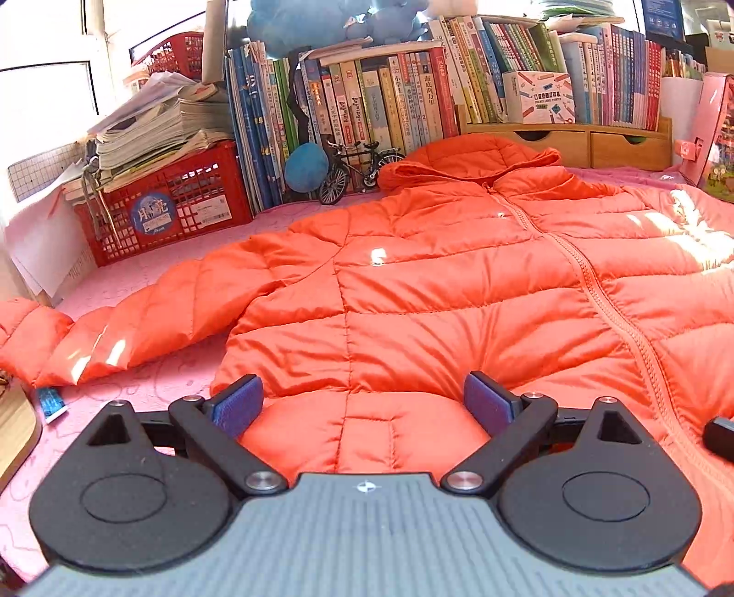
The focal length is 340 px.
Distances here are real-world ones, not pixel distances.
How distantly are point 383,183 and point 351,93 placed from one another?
19.2 centimetres

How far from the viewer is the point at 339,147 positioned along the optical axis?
513 millimetres

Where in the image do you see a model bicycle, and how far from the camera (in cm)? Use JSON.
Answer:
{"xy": [358, 169], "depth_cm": 53.2}

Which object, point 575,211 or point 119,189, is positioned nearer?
point 575,211

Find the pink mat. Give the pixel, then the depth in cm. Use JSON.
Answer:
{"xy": [137, 280], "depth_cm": 40.9}

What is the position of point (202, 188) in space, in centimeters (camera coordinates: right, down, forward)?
(-26.8, -17.7, 49.5)

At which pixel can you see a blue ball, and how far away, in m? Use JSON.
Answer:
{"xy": [304, 166], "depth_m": 0.483}

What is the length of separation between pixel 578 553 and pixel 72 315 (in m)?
0.558

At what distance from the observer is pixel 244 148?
0.485 m

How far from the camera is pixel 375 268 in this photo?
9.09 inches

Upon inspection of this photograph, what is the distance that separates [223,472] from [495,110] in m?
0.651

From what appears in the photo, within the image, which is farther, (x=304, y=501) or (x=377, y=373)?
(x=377, y=373)

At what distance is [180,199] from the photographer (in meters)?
0.502

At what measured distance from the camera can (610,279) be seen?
178mm

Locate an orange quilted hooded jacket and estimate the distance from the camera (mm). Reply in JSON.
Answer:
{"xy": [458, 285], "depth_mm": 196}

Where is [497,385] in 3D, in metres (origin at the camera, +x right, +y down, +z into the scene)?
(0.049, 0.033, 0.120)

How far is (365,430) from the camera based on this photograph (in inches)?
4.95

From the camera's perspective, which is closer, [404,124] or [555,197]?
[555,197]

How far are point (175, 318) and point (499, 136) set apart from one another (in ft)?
1.715

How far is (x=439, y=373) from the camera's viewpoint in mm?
148

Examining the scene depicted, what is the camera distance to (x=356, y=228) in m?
0.305
